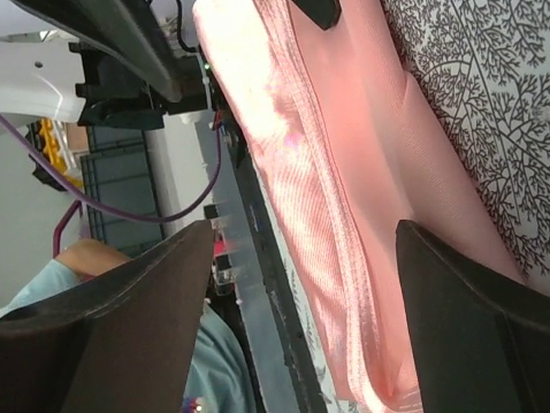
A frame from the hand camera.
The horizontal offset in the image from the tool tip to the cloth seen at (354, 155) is 2.0 cm right.
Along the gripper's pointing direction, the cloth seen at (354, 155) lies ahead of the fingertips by 3.7 cm.
